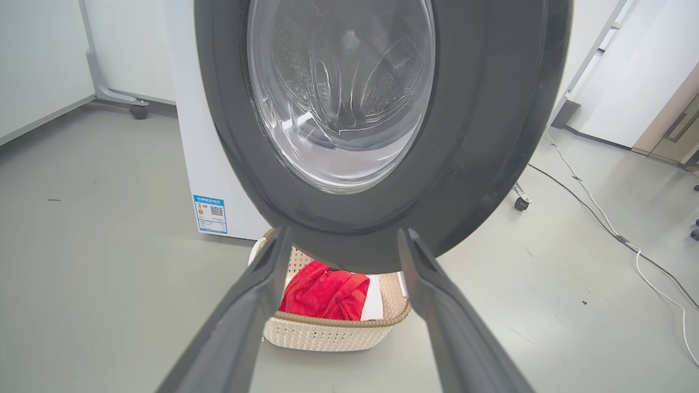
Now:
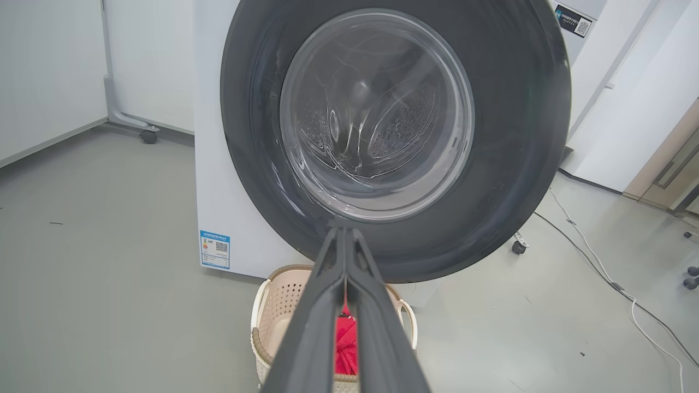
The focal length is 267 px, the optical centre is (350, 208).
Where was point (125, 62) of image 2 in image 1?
[106, 34]
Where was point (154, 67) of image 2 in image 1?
[135, 38]
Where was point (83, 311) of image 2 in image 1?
[85, 278]
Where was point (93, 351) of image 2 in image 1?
[98, 315]
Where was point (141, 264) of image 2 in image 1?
[139, 233]
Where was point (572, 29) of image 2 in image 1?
out of view
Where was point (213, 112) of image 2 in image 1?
[190, 65]
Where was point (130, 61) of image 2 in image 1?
[110, 33]
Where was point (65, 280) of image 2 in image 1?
[66, 251]
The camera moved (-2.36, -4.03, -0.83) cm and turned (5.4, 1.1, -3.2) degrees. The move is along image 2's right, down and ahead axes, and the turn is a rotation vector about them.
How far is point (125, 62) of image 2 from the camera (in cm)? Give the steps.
Match in image 1: (106, 34)
Lens distortion: too large to triangulate
Depth by eye ≈ 90.1 cm
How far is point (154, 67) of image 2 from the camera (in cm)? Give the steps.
Match in image 1: (135, 38)
Lens distortion: too large to triangulate
Depth by eye ≈ 90.8 cm
